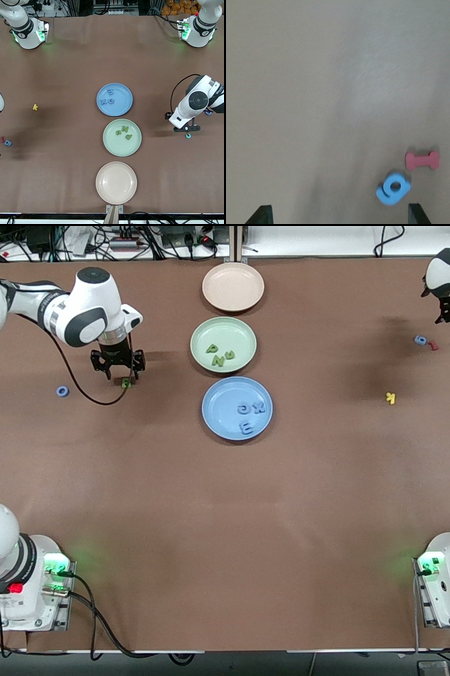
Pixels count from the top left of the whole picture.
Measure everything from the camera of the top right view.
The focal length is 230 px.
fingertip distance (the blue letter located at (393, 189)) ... 89 millimeters
